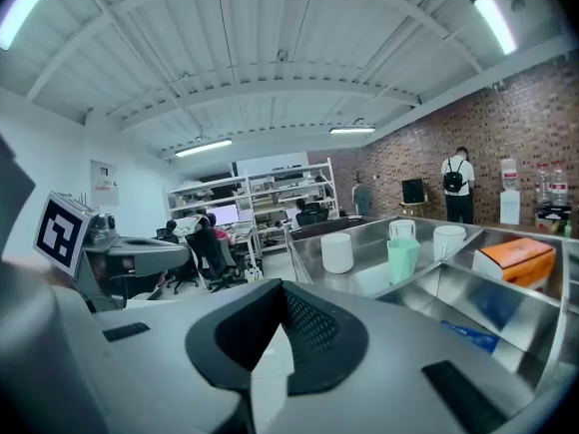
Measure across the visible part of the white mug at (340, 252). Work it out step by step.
True span ≈ 8.6 cm
Edges: (321, 255), (353, 251)
Span in pixels = √((353 − 321)² + (255 − 251)²) = 32 px
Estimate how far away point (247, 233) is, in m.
2.315
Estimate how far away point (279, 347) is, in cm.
108.7
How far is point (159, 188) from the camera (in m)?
2.772
